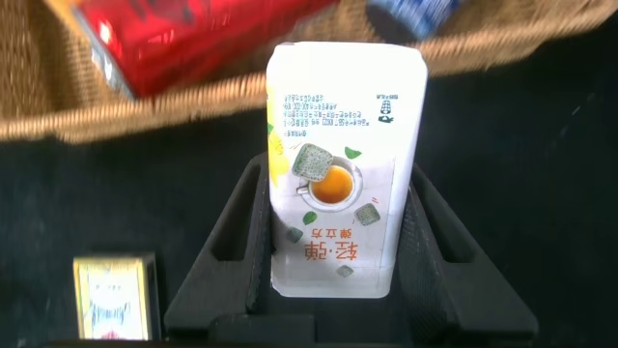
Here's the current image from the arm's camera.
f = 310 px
Operator: What's the distance from my viewpoint to the white drink carton at <340, 165>? Answer in centimeters.
Robot: ~10.1 cm
Operator: What's the depth of the spot at <121, 249> in this frame? Answer in centimeters.
Robot: ~26.9 cm
Operator: Could you estimate how far the spot at <318, 132> is from the camera? Answer in centimeters.
Robot: ~9.7 cm
